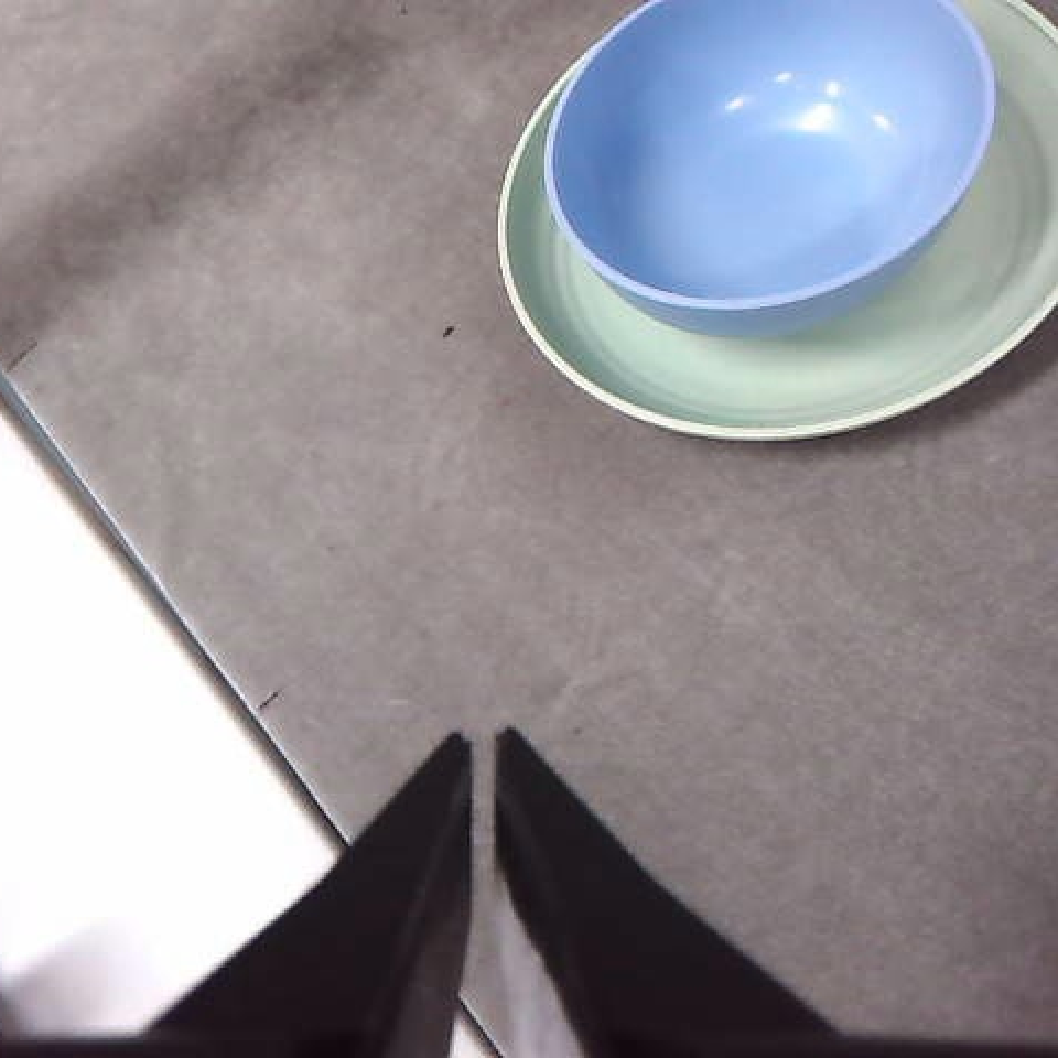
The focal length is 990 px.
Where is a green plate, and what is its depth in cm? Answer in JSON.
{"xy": [1006, 258], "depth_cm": 32.8}
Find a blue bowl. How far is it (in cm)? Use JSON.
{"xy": [757, 159], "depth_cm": 36.5}
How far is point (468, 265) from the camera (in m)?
0.403
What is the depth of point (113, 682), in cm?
37.9
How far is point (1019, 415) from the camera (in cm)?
31.3
